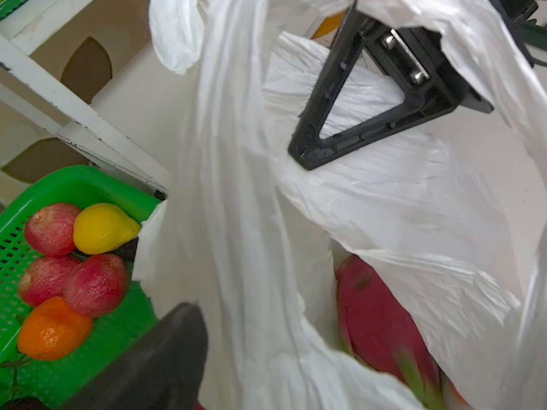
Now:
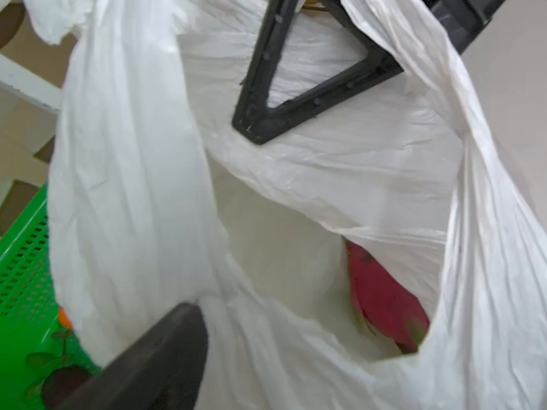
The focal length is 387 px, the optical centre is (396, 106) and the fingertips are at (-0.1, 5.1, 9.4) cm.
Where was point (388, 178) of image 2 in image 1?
[405, 207]
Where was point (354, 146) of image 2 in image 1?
[383, 177]
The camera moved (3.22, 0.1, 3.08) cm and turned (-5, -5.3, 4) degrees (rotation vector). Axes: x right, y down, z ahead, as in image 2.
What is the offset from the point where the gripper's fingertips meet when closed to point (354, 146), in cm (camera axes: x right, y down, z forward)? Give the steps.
Match in image 1: (383, 177)
Lens distortion: small
Corrected for the turn = (383, 177) rotated by (5, 5.3, -4) degrees = (423, 142)
Parallax in x = 423 - 354 = 69 px
Pixels from centre = 423 - 396 = 27 px
Depth = (focal length * move right - pixels from centre * move ahead) / parallax = (387 * 3.22 - 27 * 3.08) / 69 = (1246.14 - 83.16) / 69 = 1162.98 / 69 = 16.9 cm
Right of the camera ~ -1.8 cm
Down from the camera ~ 1.6 cm
Offset = (right, down, depth) - fingertips = (-1.8, 1.6, 16.9) - (-0.1, 5.1, 9.4) = (-1.7, -3.5, 7.5) cm
Between the fingers? no
